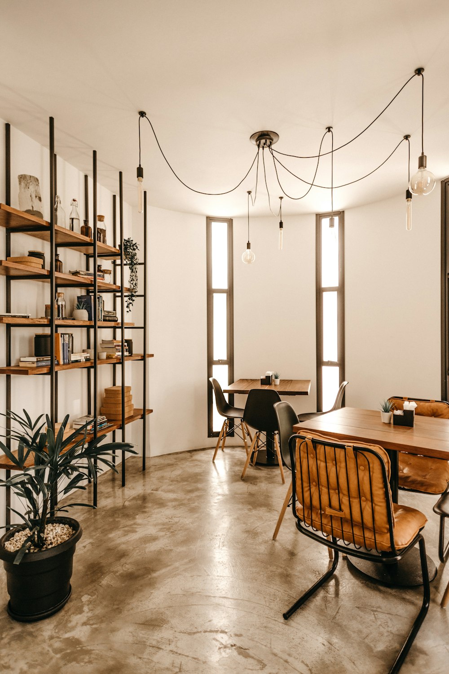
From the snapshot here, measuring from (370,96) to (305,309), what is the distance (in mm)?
2876

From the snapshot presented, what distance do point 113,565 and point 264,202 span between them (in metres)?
4.00

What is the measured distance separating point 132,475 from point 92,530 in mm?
1188

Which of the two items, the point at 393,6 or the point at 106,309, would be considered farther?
the point at 106,309

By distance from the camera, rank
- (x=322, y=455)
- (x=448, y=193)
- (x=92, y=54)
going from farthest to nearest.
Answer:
(x=448, y=193)
(x=92, y=54)
(x=322, y=455)

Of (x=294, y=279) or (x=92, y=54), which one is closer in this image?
(x=92, y=54)

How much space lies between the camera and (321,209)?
4930 millimetres

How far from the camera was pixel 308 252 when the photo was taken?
5.12 m

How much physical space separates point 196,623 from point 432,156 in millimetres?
4018

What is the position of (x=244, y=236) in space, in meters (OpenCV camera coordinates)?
(0.28, -1.39, 5.24)

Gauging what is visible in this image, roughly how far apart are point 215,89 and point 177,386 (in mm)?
3385

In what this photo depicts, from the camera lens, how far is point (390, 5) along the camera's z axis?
71.6 inches

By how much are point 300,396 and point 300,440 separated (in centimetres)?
330

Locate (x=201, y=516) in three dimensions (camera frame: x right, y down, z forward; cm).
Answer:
(-19, 147, 311)

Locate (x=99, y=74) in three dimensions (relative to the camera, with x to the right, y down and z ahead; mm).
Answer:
(-766, -1602, 2320)

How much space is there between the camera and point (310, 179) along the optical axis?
155 inches

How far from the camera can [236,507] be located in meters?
3.27

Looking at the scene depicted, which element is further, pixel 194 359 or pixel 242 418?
pixel 194 359

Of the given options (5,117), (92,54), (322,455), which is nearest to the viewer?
(322,455)

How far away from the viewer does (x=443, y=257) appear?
159 inches

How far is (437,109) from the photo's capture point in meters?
2.72

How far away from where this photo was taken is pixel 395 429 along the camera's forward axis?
249 cm

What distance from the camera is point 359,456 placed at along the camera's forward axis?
171cm
